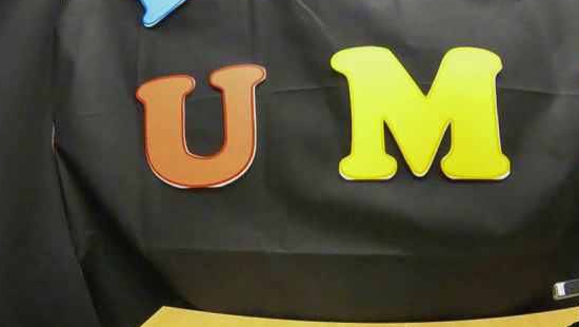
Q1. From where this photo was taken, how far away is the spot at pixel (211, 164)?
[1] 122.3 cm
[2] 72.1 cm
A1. [2]

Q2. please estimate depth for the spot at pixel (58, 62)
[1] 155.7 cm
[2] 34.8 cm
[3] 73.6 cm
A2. [3]

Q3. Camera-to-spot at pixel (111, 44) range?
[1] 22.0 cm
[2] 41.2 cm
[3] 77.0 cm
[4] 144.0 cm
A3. [3]

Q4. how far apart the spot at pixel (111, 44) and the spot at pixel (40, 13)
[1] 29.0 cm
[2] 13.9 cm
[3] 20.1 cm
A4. [1]

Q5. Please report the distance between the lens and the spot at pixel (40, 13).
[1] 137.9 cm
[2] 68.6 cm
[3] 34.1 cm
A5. [2]

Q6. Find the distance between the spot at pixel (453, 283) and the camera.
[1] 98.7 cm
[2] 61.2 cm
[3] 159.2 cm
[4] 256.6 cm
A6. [2]

